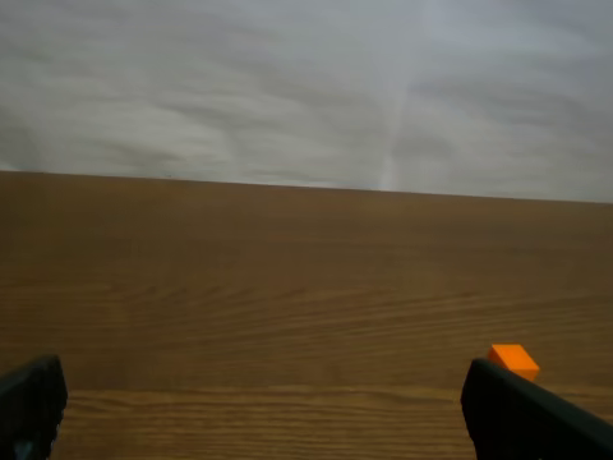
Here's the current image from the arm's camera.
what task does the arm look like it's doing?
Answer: Possibly reaching for an orange block
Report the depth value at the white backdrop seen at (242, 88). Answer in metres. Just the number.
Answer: 0.577
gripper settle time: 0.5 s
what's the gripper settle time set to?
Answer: The gripper settle time is 0.5 s.
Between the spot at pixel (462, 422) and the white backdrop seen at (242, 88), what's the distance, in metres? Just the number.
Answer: 0.475
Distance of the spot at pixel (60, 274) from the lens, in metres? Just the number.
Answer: 0.387
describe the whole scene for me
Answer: A brown wood-grain surface fills the lower part of the view, with a wrinkled whitish backdrop behind it. Two dark gripper fingers poke in at the bottom left and bottom right. A small orange block sits on the surface, partly hidden by the right finger.
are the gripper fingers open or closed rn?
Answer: The gripper fingers are open, with a wide gap between them.
